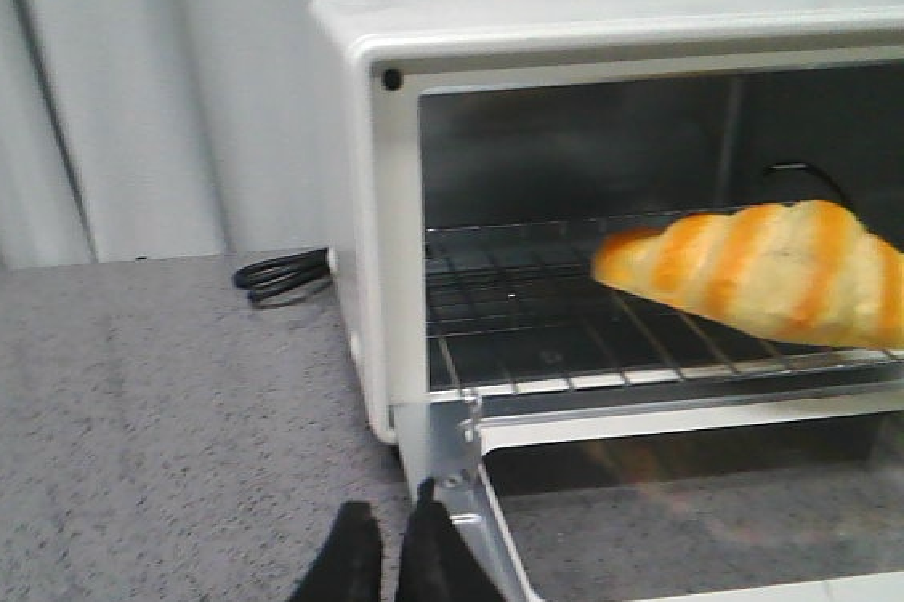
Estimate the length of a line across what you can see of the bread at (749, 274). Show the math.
Actual span ≈ 5.9 cm
Endpoints: (746, 334), (754, 204)
Span in pixels = sqrt((754 - 746)^2 + (334 - 204)^2) = 130 px
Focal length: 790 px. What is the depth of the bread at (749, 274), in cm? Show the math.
Distance = focal length * actual span / span in pixels = 790 * 5.9 / 130 = 35.9 cm
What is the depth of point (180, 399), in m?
0.452
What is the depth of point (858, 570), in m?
0.320
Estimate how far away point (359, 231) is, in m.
0.314
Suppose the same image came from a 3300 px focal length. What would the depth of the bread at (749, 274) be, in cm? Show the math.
Distance = focal length * actual span / span in pixels = 3300 * 5.9 / 130 = 149.8 cm
